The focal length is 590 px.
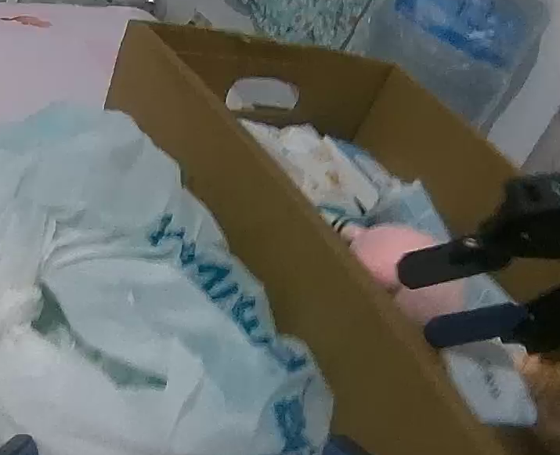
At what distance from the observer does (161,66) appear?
0.351 metres

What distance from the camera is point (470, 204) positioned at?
0.494m

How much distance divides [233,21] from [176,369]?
161.1 cm

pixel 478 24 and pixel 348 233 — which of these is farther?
pixel 478 24

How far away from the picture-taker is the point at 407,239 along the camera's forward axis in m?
0.362

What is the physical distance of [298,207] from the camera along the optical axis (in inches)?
10.36

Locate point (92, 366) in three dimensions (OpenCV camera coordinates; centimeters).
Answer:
(-6.2, 4.6, 18.3)

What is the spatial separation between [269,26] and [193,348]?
4.663 ft

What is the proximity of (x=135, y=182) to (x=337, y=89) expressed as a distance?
1.107 ft

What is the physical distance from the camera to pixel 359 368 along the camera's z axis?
238 mm

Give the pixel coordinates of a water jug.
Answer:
[464,19]

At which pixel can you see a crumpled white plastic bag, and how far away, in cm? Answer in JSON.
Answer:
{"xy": [113, 308], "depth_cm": 19.8}

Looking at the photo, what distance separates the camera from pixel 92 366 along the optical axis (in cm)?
18.3

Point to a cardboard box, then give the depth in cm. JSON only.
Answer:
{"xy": [300, 247], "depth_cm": 26.3}

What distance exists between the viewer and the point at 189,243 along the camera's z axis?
239 millimetres

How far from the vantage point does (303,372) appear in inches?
8.64

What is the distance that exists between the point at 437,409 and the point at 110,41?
57.0cm

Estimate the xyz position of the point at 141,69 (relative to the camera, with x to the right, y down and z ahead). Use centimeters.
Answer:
(-8.8, -10.7, 37.1)

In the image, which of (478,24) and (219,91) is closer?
(219,91)
